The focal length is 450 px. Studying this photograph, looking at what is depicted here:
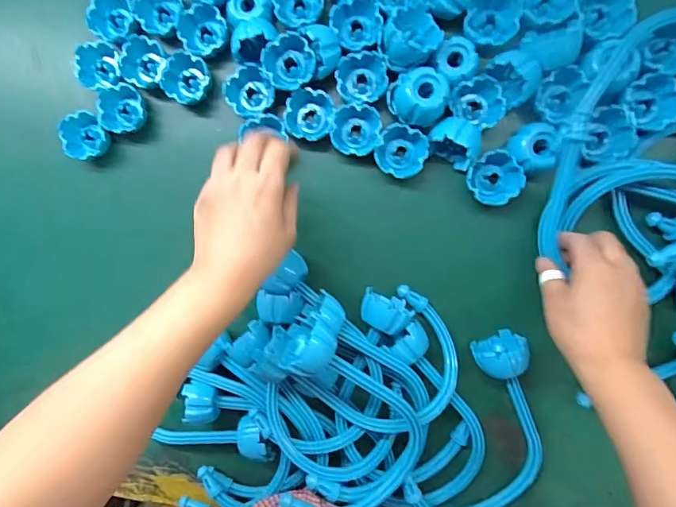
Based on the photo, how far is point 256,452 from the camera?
1.450ft

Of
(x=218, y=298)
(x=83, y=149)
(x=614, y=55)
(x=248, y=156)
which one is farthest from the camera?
(x=83, y=149)

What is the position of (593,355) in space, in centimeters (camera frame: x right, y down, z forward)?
(18.6, 7.5, 34.4)

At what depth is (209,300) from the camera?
31.1cm

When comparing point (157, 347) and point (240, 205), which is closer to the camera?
point (157, 347)

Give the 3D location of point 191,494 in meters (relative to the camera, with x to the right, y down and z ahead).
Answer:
(-0.167, 0.275, 0.498)

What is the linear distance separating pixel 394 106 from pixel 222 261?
0.23 meters

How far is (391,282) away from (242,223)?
0.665ft

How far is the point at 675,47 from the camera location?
417 millimetres

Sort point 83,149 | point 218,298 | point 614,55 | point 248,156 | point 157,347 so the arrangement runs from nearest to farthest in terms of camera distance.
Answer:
point 157,347
point 218,298
point 248,156
point 614,55
point 83,149

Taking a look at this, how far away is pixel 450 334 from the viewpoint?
462 mm

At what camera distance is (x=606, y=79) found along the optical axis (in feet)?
1.33

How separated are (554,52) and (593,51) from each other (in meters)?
0.04

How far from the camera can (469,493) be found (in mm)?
469

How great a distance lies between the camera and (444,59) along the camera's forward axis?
42.1 cm

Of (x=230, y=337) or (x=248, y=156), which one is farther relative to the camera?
(x=230, y=337)

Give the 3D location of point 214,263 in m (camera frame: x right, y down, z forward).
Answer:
(-0.091, 0.007, 0.324)

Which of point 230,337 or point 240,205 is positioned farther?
point 230,337

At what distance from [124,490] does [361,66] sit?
531mm

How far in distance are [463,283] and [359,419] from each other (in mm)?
171

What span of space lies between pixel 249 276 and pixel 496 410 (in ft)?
1.00

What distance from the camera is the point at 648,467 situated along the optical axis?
0.30 meters

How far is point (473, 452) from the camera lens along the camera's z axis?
0.46 meters
